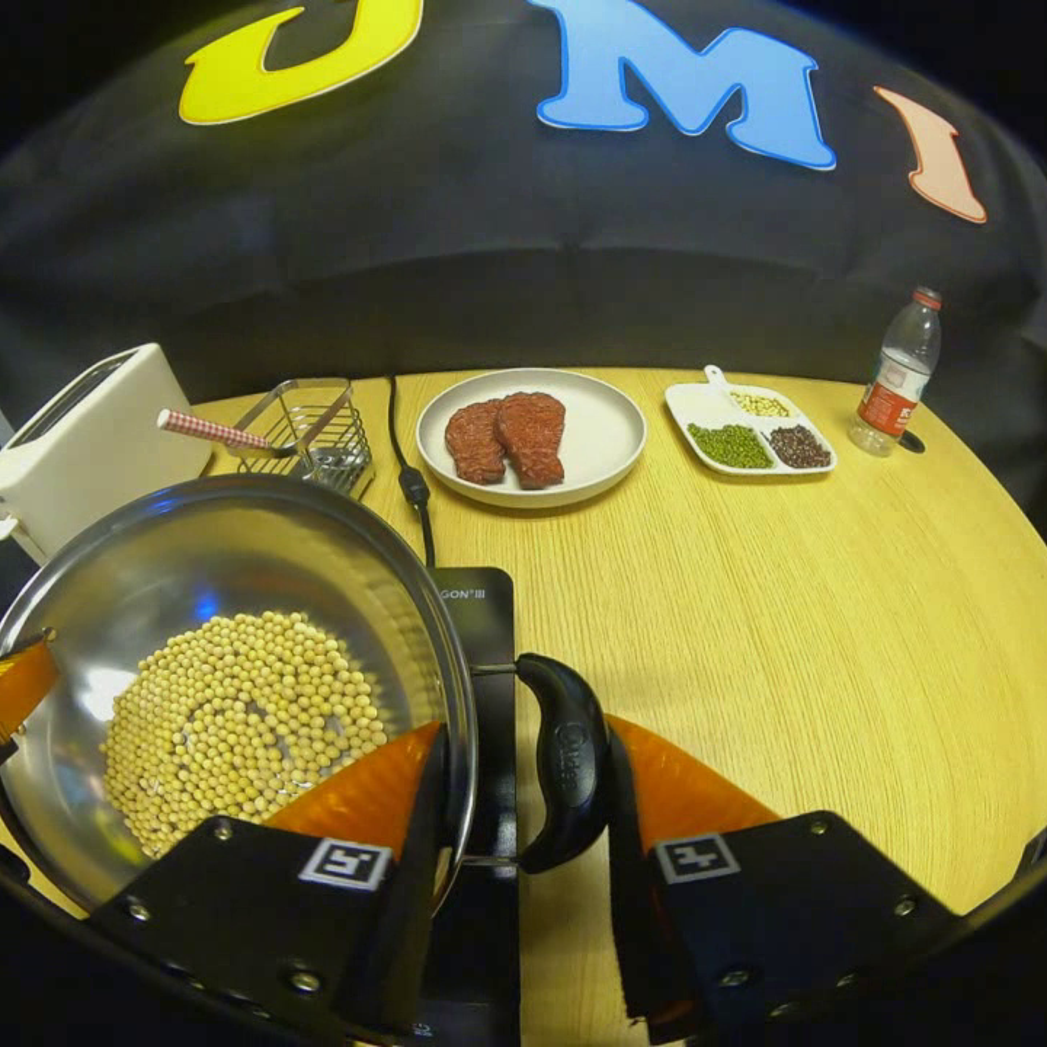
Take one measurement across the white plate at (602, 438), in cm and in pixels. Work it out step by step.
Real size ≈ 20.2 cm
Opposite edges: (418, 438), (646, 438)
Size in pixels = 646 - 418 = 228 px
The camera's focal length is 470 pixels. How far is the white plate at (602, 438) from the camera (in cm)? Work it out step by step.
Distance from the camera = focal length × real size / size in pixels = 470 × 20.2 / 228 = 41.6 cm
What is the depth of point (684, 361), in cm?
50.7
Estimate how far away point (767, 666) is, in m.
0.26
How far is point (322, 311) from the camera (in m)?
0.45
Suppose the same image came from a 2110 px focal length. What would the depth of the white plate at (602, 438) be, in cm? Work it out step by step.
Distance from the camera = focal length × real size / size in pixels = 2110 × 20.2 / 228 = 186.9 cm
